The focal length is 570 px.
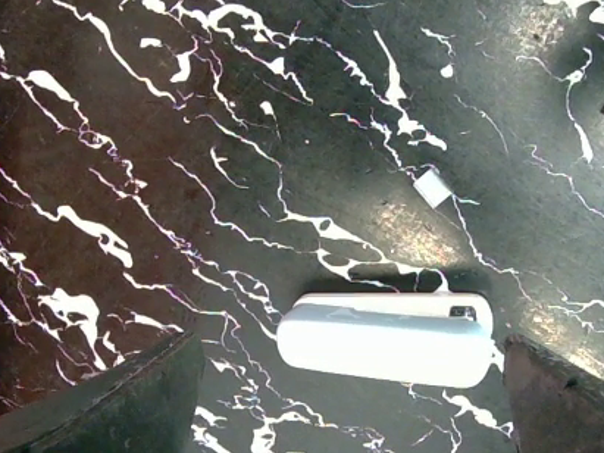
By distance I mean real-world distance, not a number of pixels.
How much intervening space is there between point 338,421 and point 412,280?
0.325ft

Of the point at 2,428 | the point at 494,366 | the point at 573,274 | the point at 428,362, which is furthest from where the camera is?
the point at 494,366

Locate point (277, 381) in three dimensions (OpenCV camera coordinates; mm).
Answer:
(-14, 91, 334)

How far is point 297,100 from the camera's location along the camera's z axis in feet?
0.956

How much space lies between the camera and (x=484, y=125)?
27.0 centimetres

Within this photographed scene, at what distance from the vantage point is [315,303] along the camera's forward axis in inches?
11.57

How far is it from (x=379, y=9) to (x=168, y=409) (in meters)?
0.213

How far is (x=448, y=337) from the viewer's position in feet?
0.809

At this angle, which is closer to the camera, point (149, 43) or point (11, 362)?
point (149, 43)

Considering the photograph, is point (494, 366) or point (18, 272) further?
point (18, 272)

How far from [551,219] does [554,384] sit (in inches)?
7.34

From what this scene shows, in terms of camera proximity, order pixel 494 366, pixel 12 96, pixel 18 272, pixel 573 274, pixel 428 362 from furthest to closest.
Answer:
pixel 18 272 > pixel 12 96 > pixel 494 366 > pixel 573 274 > pixel 428 362

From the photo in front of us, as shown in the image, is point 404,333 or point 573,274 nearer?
point 404,333

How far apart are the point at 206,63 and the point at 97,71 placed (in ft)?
0.200

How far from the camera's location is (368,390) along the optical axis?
1.051 feet

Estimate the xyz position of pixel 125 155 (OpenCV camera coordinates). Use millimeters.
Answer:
(-95, -38, 324)

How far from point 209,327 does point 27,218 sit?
12.4 centimetres

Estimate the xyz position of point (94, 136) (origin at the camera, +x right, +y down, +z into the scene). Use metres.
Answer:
(-0.111, -0.048, 0.325)

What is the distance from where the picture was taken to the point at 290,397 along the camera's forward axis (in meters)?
0.334

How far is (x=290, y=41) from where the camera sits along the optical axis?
28.6cm

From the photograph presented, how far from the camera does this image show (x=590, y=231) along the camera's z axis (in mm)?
268

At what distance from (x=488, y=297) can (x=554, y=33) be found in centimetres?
13.0

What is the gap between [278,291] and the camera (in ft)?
1.048
